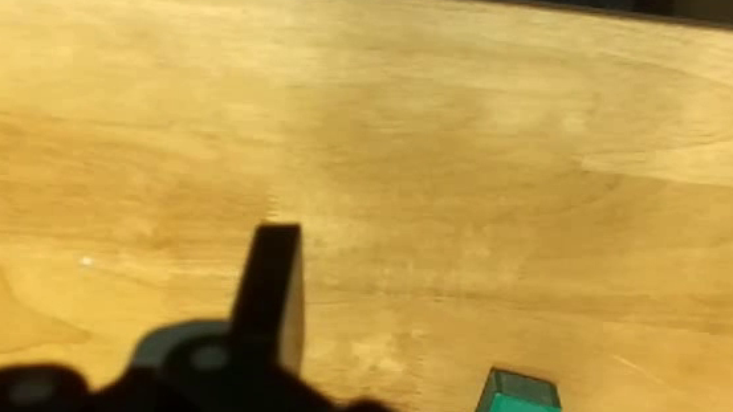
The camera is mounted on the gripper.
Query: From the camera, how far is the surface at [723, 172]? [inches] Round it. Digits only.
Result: 18
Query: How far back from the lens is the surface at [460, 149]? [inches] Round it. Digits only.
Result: 18
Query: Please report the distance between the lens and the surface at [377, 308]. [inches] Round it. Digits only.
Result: 19
